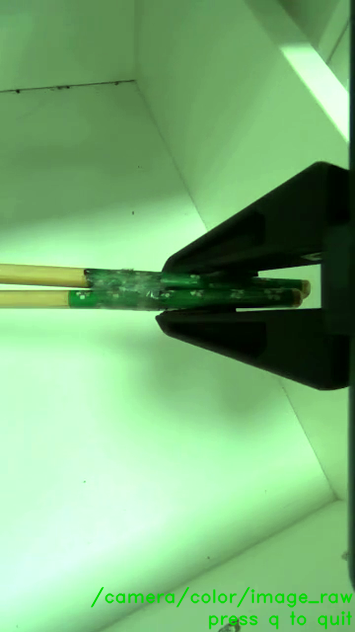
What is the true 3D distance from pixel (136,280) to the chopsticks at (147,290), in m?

~0.005 meters

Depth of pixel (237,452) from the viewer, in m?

~0.214 meters

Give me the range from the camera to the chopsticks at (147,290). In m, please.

~0.103 meters

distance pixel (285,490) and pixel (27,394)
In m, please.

~0.181 meters

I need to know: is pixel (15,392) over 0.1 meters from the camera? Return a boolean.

True

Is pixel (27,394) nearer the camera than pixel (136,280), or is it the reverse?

Pixel (136,280)

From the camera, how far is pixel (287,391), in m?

~0.230 meters

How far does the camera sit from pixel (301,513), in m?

~0.207 meters

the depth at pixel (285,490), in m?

~0.210 meters

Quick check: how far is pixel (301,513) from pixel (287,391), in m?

~0.077 meters

